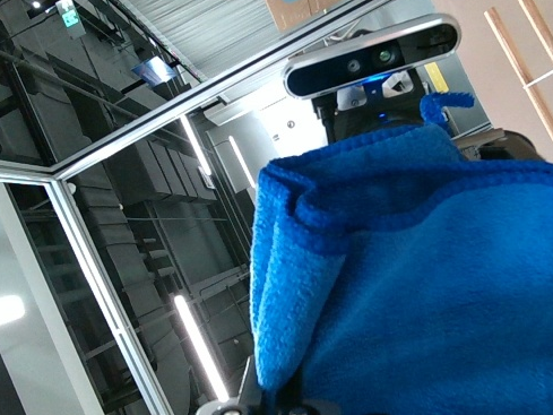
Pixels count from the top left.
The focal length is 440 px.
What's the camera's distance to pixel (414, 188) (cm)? About 15.3 cm
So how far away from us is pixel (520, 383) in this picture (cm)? About 14.4 cm
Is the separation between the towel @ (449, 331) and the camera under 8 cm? No
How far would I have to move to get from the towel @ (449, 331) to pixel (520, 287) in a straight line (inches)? About 1.2 in
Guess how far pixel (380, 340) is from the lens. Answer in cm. About 14.6 cm
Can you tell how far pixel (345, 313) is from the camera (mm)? About 143 mm
